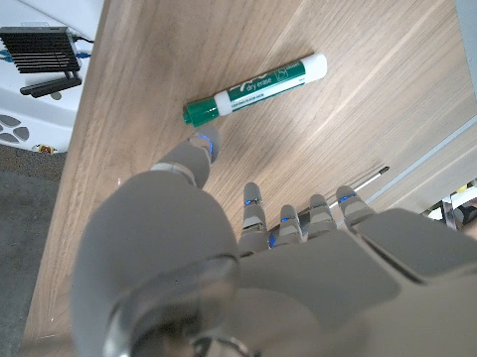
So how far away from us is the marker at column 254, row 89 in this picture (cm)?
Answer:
17.4 cm
